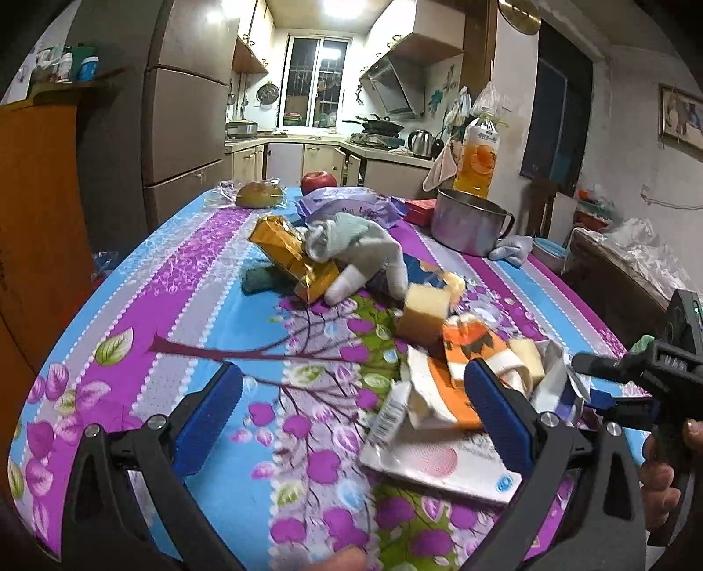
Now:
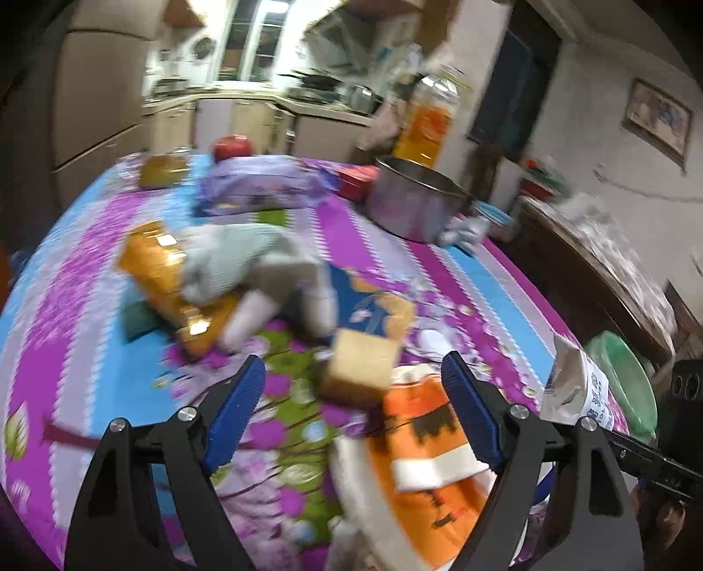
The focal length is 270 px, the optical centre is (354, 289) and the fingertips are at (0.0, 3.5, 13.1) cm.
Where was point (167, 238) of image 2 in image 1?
[289, 227]
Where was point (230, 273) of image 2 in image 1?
[341, 243]
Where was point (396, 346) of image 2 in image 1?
[450, 299]
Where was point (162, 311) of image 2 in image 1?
[287, 270]
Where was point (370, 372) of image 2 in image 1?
[432, 307]
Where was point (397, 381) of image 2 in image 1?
[451, 323]
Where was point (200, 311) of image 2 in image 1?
[316, 270]
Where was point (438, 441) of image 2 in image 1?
[481, 354]
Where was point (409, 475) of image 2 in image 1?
[460, 372]
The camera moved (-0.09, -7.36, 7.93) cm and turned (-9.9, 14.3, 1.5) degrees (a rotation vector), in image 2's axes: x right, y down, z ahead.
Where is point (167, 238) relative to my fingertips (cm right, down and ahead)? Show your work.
In image 1: (289, 227)
Lens distortion: too large to triangulate
Estimated depth ≈ 16.2 cm
Right of the camera ≈ -13.8 cm
Down from the camera ≈ -3.8 cm
Offset = (right, down, depth) - fingertips = (-13.8, -3.8, 16.2) - (0.0, 3.5, 13.1) = (-13.8, -7.3, 3.1) cm
Is that point where the fingertips would close? no
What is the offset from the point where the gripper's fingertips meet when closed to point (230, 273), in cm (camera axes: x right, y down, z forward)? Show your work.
In image 1: (341, 243)
Lens distortion: small
Without the rotation = (341, 243) rotated by (9.9, -14.3, -1.5) degrees = (267, 191)
Disparity in y = 191 - 273 = -82 px
Pixels from centre = 191 - 289 = -98 px
Depth = (focal length · move down - pixels from centre · move ahead) / disparity = (270 · (-7.36) - (-98) · 7.93) / (-82) = (-1987.2 - (-777.14)) / (-82) = -1210.06 / (-82) = 14.8 cm
Right of the camera ≈ -7.3 cm
Down from the camera ≈ -0.9 cm
Offset = (right, down, depth) - fingertips = (-7.3, -0.9, 14.8) - (0.0, 3.5, 13.1) = (-7.3, -4.4, 1.7) cm
Is that point where the fingertips would close? no
